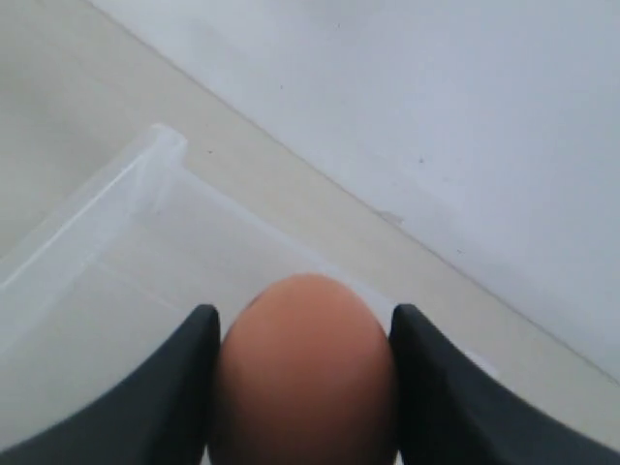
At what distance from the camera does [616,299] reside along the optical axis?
1.110ft

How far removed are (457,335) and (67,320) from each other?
0.843 feet

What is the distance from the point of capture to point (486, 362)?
1.135 feet

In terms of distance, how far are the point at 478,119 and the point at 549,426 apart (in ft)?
0.830

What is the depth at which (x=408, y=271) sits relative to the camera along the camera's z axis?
368 millimetres

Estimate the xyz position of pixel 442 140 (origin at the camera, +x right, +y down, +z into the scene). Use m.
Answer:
(0.088, -0.047, 0.318)

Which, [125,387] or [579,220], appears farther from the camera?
[579,220]

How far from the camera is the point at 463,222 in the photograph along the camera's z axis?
13.94 inches

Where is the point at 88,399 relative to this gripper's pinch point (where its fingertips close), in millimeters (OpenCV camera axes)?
(-109, 62, 120)

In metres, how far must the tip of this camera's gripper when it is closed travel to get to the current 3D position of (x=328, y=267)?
0.221

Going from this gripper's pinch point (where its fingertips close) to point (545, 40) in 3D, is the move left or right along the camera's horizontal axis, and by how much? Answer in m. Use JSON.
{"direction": "right", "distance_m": 0.123}

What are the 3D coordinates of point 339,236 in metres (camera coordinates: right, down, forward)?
(0.023, 0.019, 0.362)

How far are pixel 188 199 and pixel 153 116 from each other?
3.04 inches

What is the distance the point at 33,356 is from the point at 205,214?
0.427ft

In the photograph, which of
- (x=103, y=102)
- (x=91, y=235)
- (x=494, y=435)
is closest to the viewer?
(x=494, y=435)

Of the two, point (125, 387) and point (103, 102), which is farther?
point (103, 102)

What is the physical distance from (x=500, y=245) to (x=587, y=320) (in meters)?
0.089

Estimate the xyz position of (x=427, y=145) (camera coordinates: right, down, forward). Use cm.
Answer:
(8.1, -4.5, 32.6)

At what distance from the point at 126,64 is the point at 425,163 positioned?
0.801 feet

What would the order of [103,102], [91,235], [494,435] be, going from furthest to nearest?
[103,102]
[91,235]
[494,435]

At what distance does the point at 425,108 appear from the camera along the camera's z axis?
0.307 m

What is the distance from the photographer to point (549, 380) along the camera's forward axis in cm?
35.9

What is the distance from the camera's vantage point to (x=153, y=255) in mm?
296

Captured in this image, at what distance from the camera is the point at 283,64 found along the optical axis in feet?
1.106

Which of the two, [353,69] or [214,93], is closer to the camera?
[353,69]

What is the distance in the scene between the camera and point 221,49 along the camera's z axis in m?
0.354

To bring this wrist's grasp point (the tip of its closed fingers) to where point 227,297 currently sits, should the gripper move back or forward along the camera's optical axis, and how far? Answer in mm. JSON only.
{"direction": "forward", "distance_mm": 178}
